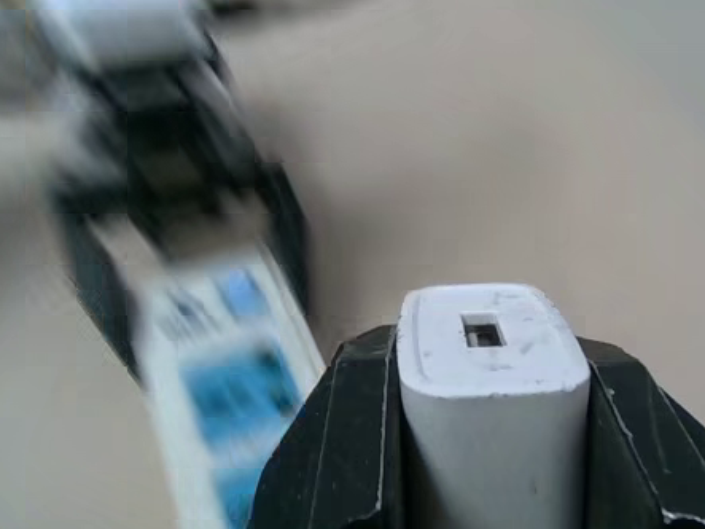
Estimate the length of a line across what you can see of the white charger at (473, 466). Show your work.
True size ≈ 2.0 cm
Endpoints: (412, 466), (583, 466)
Apparent size = 583 - 412 = 171 px
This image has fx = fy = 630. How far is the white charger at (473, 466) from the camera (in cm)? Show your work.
Distance from the camera = focal length · true size / apparent size = 630 · 2.0 / 171 = 7.4 cm
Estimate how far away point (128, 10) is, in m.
0.197
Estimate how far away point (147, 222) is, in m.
0.250
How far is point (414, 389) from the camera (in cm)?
6.9
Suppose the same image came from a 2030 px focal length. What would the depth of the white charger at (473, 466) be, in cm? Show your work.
Distance from the camera = focal length · true size / apparent size = 2030 · 2.0 / 171 = 23.7 cm
